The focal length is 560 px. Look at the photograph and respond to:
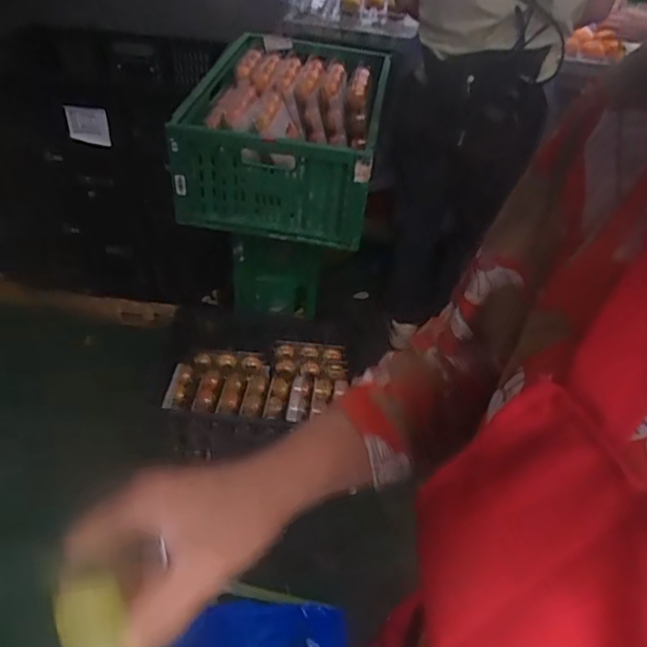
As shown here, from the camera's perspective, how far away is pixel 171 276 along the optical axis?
174.1 cm

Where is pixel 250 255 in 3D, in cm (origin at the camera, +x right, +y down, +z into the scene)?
(-18.6, -17.4, 141.3)

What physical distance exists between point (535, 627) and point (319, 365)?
1.21 metres

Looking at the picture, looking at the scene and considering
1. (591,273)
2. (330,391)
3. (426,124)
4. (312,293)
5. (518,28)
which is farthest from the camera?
(312,293)

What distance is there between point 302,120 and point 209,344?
0.60 m

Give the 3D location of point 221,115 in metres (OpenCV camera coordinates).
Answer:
(-0.209, -0.424, 1.132)

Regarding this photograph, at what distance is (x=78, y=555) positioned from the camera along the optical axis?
0.26m

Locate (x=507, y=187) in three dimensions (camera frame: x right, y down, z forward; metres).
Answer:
(0.479, -0.355, 1.444)

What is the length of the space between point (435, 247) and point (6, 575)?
1312mm

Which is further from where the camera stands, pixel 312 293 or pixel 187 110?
pixel 312 293

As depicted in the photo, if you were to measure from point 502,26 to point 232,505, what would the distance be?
3.539ft

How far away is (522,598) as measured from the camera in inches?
7.82

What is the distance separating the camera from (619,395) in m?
0.18

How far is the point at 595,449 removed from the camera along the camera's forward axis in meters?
0.18

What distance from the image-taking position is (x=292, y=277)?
142.8 centimetres

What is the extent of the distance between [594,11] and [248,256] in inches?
35.26

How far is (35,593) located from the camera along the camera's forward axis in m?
1.21

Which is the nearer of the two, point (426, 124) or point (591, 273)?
point (591, 273)

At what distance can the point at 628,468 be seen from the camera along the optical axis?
0.573 feet

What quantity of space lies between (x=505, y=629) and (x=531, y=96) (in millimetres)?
1193

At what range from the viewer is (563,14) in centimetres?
103.0

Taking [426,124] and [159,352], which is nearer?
[426,124]

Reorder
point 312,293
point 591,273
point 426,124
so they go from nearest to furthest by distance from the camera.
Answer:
point 591,273 → point 426,124 → point 312,293
